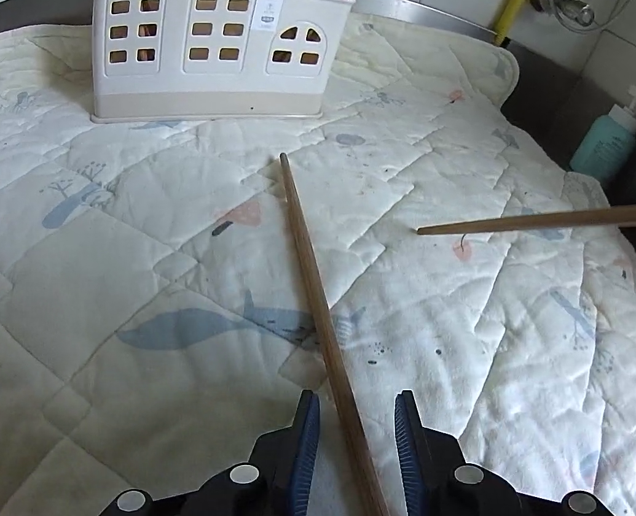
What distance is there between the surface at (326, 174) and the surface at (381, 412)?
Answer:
15.5 centimetres
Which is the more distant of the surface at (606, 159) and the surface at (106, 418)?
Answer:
the surface at (606, 159)
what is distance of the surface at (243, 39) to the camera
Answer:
23.6 centimetres
